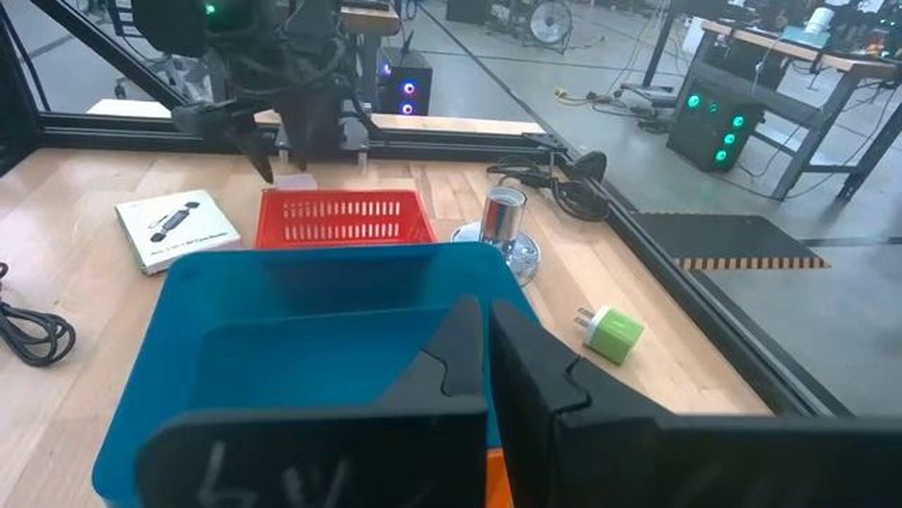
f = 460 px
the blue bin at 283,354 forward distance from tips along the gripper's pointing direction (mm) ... 209
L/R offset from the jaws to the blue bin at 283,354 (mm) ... 140 to the left
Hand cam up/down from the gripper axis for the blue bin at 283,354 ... down
